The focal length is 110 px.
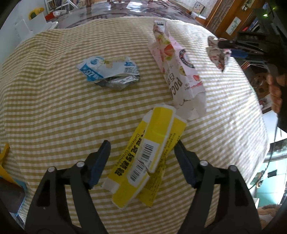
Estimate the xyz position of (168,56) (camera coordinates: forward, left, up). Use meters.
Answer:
(0.138, -0.035, 0.080)

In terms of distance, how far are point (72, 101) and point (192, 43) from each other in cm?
31.7

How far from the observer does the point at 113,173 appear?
0.105 m

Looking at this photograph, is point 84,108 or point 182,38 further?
point 182,38

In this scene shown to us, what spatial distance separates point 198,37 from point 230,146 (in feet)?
1.074

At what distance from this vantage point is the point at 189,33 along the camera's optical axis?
0.259 m

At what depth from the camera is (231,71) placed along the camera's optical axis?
9.25 inches

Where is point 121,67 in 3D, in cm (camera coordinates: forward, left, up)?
(13.7, 2.8, 6.0)

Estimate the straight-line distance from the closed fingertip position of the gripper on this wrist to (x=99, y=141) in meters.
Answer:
0.056

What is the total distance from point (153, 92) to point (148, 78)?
2.6 cm

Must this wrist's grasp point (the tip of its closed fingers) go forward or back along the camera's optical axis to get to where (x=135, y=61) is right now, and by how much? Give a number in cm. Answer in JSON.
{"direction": "forward", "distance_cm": 5.1}

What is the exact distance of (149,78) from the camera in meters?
0.174

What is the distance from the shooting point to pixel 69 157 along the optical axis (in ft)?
0.386

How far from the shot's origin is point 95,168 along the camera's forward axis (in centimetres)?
7.2

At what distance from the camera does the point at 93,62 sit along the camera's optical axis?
0.129 metres

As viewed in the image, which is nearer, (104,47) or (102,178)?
(102,178)

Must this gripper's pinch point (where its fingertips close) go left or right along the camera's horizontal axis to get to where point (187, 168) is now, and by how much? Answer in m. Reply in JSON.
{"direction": "right", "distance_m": 0.036}

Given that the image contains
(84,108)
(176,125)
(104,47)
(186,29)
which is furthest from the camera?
(186,29)

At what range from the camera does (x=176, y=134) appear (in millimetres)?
92

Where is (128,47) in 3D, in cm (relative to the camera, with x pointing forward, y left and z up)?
(19.4, 2.8, 13.1)

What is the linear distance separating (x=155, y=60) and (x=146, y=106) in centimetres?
9.2

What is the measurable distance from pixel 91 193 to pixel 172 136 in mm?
129

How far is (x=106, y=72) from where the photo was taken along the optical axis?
0.131 meters

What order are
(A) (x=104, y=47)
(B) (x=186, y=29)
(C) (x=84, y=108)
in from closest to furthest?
1. (C) (x=84, y=108)
2. (A) (x=104, y=47)
3. (B) (x=186, y=29)

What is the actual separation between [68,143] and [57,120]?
0.131 feet

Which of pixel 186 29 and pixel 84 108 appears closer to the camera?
pixel 84 108

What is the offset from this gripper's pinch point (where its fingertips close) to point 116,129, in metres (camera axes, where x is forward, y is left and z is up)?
(0.010, 0.034, 0.013)
